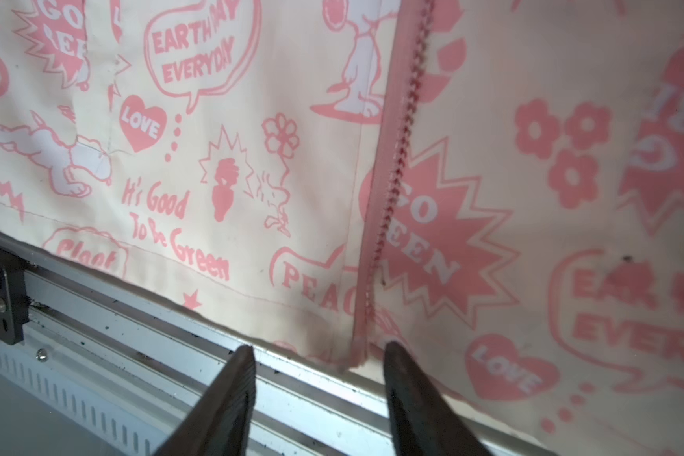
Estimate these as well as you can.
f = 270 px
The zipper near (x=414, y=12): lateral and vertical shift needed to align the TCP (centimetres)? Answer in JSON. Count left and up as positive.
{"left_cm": -3.1, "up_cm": 10.5}
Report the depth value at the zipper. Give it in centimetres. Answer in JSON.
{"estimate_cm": 8.4}
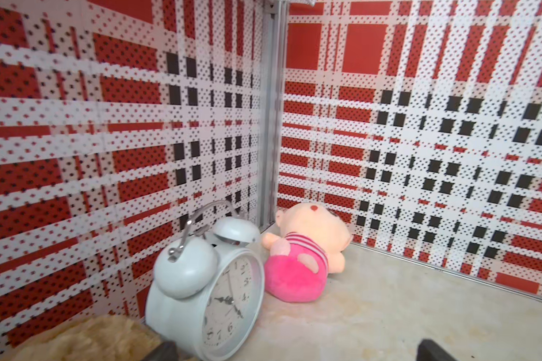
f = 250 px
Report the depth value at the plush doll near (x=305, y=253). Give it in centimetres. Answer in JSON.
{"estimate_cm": 31.9}
